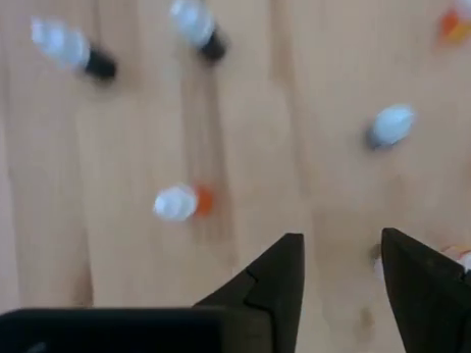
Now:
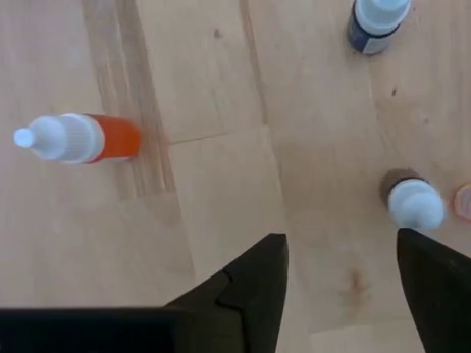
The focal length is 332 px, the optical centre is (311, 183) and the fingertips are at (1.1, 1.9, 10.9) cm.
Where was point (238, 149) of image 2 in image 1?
[284, 212]
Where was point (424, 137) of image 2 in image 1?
[421, 210]
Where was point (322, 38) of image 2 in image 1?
[348, 138]
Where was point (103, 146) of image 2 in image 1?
[196, 206]
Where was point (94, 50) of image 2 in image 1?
[187, 138]
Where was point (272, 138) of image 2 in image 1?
[310, 205]
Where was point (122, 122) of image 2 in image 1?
[204, 190]
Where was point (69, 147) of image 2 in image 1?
[181, 207]
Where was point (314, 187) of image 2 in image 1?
[339, 242]
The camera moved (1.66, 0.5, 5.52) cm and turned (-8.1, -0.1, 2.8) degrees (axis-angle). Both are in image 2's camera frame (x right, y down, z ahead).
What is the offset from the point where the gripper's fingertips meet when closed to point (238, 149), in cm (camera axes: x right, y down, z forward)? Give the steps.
In image 1: (284, 212)
Lens distortion: small
With the camera's turn undone = (284, 212) rotated by (8.1, 0.1, -2.8) degrees = (285, 166)
Disparity in x = 285 - 238 = 47 px
Pixels from centre = 285 - 311 = -26 px
Depth = (focal length * move right - pixels from centre * move ahead) / disparity = (332 * 1.66 - (-26) * 5.52) / 47 = (551.12 - (-143.52)) / 47 = 694.64 / 47 = 14.8 cm
Right of the camera = (x - centre x) * depth / focal length = (238 - 311) * 14.8 / 332 = -3.3 cm
Down from the camera = (y - centre y) * depth / focal length = (149 - 183) * 14.8 / 332 = -1.5 cm
From the fingertips = (right, down, depth) - fingertips = (-3.3, -1.5, 14.8) - (1.1, 1.9, 10.9) = (-4.4, -3.4, 3.9) cm
Would the fingertips close on that exact spot? no
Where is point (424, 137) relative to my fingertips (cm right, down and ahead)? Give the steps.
In image 1: (421, 210)
Lens distortion: small
With the camera's turn undone = (421, 210) rotated by (8.1, 0.1, -2.8) degrees = (422, 158)
Disparity in y = 158 - 137 = 21 px
Pixels from centre = 158 - 183 = -25 px
Depth = (focal length * move down - pixels from centre * move ahead) / disparity = (332 * 0.5 - (-25) * 5.52) / 21 = (166 - (-138)) / 21 = 304 / 21 = 14.5 cm
Right of the camera = (x - centre x) * depth / focal length = (424 - 311) * 14.5 / 332 = 4.9 cm
Down from the camera = (y - centre y) * depth / focal length = (137 - 183) * 14.5 / 332 = -2.0 cm
From the fingertips = (right, down, depth) - fingertips = (4.9, -2.0, 14.5) - (1.1, 1.9, 10.9) = (3.8, -3.9, 3.6) cm
Would the fingertips close on that exact spot? no
